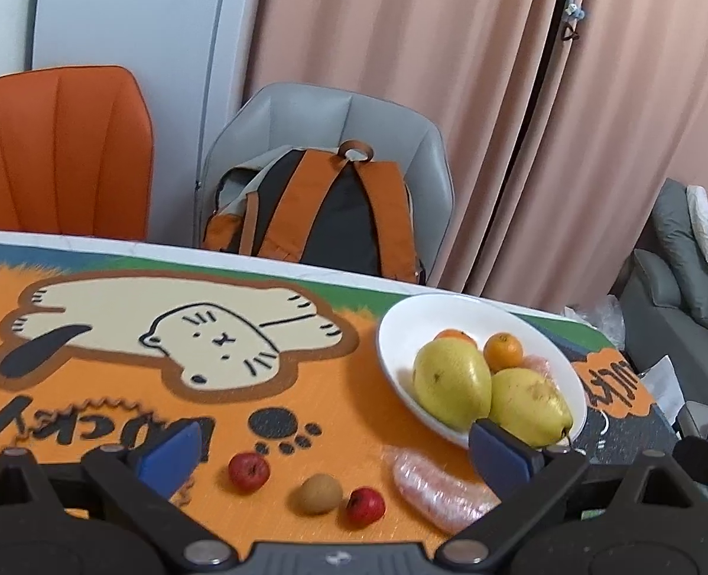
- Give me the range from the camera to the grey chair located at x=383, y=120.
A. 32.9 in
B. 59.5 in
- A.
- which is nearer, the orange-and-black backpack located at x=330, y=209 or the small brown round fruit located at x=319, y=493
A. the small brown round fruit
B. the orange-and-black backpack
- A.
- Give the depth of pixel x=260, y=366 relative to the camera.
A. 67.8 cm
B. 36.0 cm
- B.
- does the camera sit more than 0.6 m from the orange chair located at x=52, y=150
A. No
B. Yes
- B.
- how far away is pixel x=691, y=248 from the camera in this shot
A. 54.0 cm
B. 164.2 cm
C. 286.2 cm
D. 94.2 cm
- B.
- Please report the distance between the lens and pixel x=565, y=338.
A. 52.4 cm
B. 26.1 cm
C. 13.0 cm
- A.
